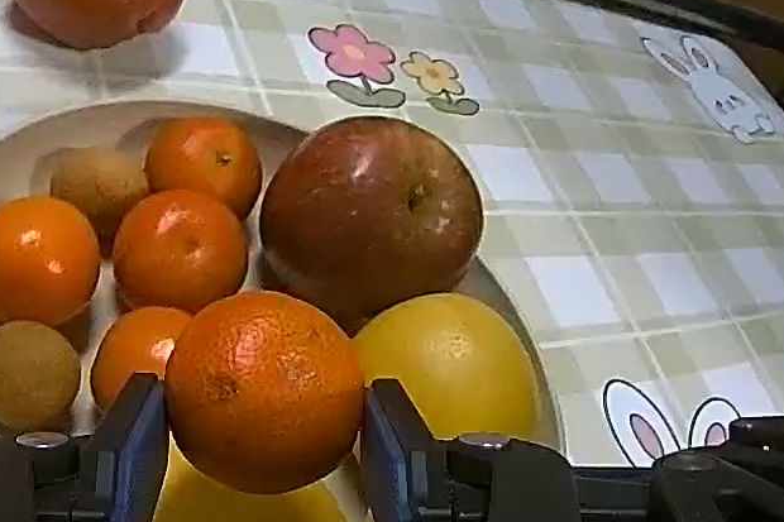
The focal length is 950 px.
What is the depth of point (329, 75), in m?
0.404
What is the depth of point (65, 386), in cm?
22.9
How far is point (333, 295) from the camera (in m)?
0.274
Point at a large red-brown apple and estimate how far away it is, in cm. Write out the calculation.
Position in the image: (372, 216)
Edge pixels: (265, 254), (471, 176)
Span in pixels = sqrt((471 - 265)**2 + (254 - 176)**2) = 220 px
Actual span ~ 6.7 cm
Depth = focal length * actual span / span in pixels = 950 * 6.7 / 220 = 28.9 cm
